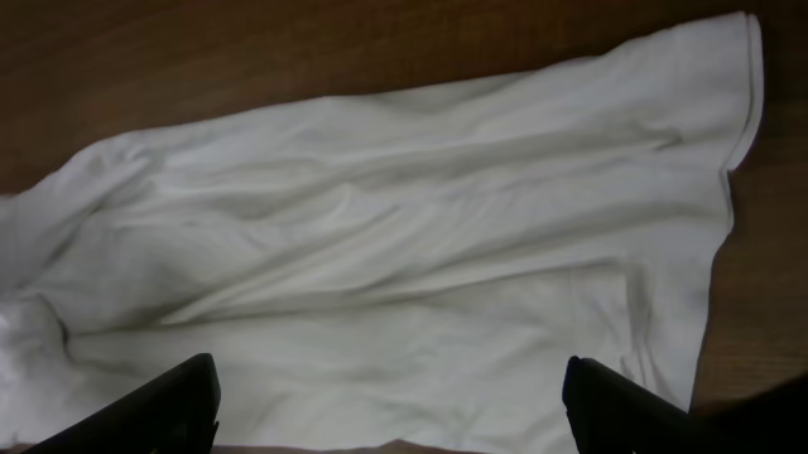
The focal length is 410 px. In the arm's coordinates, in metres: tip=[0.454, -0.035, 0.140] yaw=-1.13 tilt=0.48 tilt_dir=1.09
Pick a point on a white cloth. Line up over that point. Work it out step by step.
White cloth: at (402, 244)
Going straight down, the gripper lands at: (479, 273)
Offset right in the picture ≈ -0.047 m
Offset up in the picture ≈ 0.015 m
Picture right, in the arm's axes = (cos(yaw), sin(yaw)) = (cos(-1.13), sin(-1.13)) = (0.427, -0.904)
Picture up, in the arm's axes = (-sin(yaw), cos(yaw)) = (0.904, 0.427)
Move = offset right * picture right + offset up * picture up = -0.047 * (0.427, -0.904) + 0.015 * (0.904, 0.427) = (-0.007, 0.049) m
Goal = tip + move = (0.454, -0.035) + (-0.007, 0.049) = (0.447, 0.014) m
Distance to move = sqrt((-0.007)^2 + 0.049^2) = 0.049 m
Already lined up (within 0.02 m)? 0.049 >= 0.02, so no
